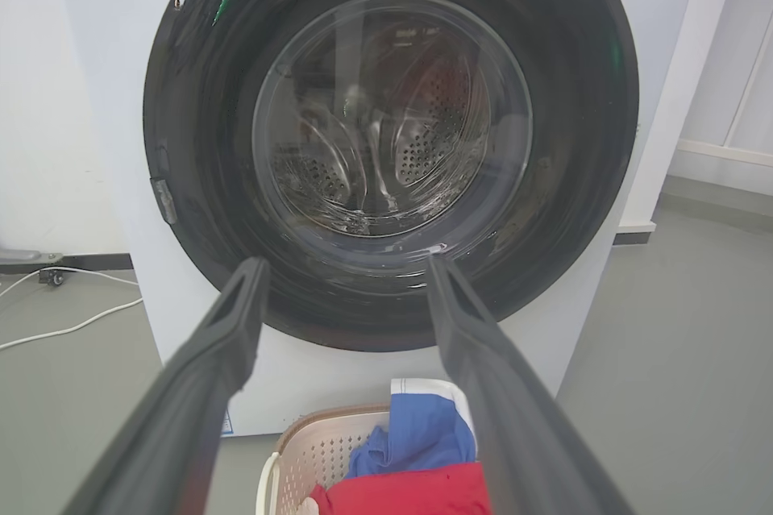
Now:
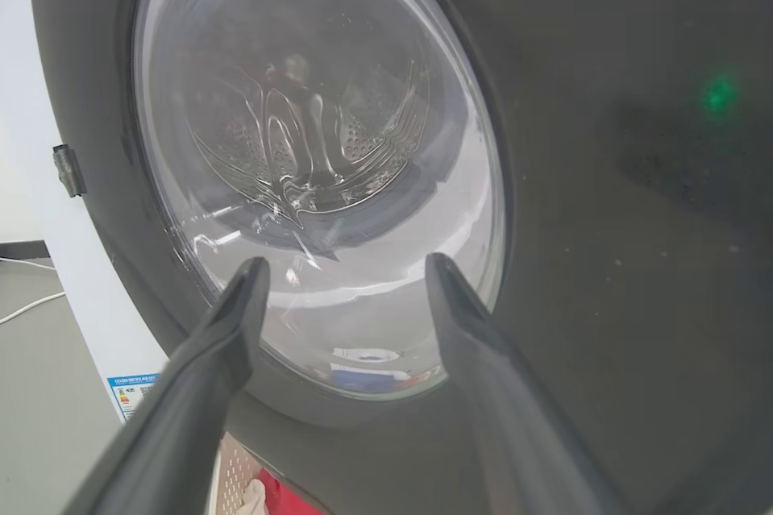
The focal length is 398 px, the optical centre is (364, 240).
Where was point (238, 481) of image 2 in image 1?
[292, 498]
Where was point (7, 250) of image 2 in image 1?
[82, 262]
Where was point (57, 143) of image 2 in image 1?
[149, 174]
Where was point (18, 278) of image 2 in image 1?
[91, 288]
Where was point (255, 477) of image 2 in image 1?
[308, 495]
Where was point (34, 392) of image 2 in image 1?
[103, 396]
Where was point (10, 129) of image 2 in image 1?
[109, 157]
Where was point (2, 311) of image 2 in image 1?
[77, 319]
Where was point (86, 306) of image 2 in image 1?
[161, 319]
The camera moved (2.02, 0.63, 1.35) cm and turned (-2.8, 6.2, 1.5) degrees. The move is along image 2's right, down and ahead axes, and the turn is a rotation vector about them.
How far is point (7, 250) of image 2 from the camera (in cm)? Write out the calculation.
In image 1: (82, 262)
Lens distortion: too large to triangulate
Depth by eye ≈ 98.5 cm
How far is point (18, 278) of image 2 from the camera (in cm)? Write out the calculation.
In image 1: (91, 288)
Lens distortion: too large to triangulate
Depth by eye ≈ 93.5 cm
